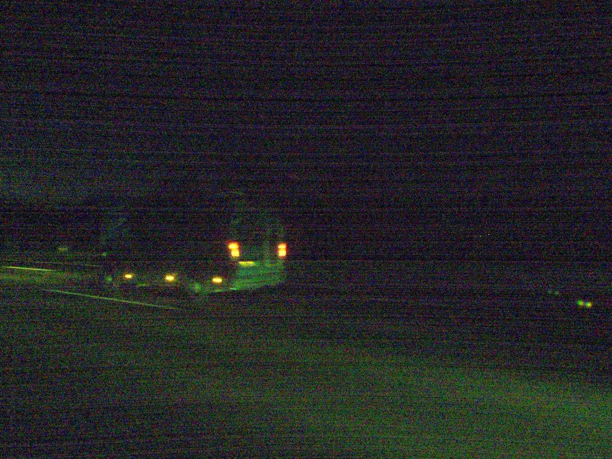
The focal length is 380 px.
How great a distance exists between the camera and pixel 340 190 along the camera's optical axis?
2201cm

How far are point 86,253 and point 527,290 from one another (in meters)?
29.5

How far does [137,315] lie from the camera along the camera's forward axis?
7876 mm

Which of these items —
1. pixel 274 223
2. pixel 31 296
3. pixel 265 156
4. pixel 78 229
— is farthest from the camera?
pixel 78 229

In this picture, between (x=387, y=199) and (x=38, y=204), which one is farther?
(x=38, y=204)

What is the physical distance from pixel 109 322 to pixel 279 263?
348cm

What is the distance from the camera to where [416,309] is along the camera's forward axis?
8.54m

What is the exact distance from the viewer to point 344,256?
19.1 m

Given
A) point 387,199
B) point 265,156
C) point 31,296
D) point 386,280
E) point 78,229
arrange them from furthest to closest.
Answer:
1. point 78,229
2. point 265,156
3. point 387,199
4. point 386,280
5. point 31,296

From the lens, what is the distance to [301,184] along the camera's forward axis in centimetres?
2228

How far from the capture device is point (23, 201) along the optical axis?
6193cm

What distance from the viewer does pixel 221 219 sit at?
9202mm

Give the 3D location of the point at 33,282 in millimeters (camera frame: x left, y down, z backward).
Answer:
(9849, 1866, -14086)

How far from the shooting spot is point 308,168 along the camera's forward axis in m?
22.2

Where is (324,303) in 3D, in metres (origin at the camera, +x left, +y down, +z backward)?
(-0.48, 1.79, -9.46)

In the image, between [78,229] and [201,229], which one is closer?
[201,229]

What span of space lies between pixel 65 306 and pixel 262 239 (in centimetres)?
494

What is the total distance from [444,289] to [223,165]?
2086cm

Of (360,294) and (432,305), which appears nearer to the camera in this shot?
(432,305)

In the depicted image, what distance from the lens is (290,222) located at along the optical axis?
8.65 meters

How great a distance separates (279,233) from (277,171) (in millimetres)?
22073

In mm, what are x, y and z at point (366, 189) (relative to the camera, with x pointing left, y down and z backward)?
(-3517, -2231, -21632)

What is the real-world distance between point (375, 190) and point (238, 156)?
1195 centimetres
